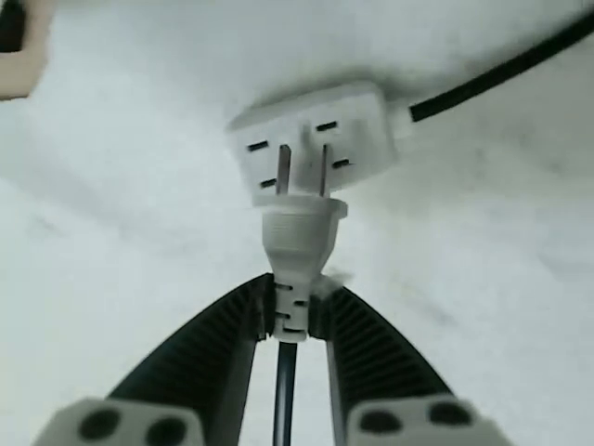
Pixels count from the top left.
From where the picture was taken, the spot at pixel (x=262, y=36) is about 12.9 centimeters away.
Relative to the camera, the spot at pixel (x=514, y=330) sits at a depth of 18.6 centimeters.
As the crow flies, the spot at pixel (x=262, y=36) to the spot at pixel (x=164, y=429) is 10.9 centimeters.
